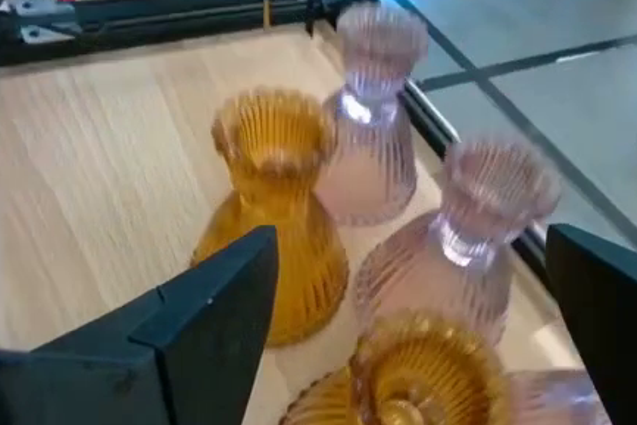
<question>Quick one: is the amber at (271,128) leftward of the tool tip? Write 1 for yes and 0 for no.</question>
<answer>1</answer>
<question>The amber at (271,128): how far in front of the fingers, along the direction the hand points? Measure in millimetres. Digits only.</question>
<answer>54</answer>
